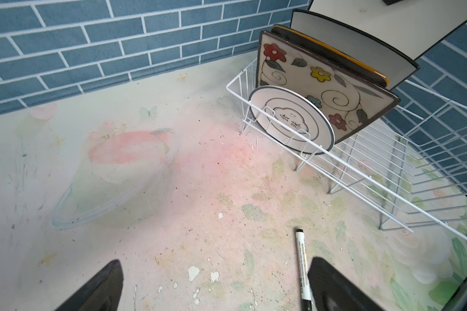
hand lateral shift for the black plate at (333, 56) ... 18.0 cm right
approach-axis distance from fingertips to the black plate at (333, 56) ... 25.2 cm
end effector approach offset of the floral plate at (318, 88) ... 27.6 cm
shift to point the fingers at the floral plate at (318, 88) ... 18.1 cm right, then 3.8 cm up
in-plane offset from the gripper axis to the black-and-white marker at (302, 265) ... 15.3 cm right, then 21.5 cm down
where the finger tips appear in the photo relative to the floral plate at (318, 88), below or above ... below
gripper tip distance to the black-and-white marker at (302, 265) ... 30.5 cm
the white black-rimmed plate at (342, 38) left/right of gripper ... right
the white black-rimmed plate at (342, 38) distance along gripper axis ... 29.9 cm
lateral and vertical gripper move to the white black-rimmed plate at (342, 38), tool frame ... 21.4 cm right, then 11.0 cm up
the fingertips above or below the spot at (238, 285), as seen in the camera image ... above
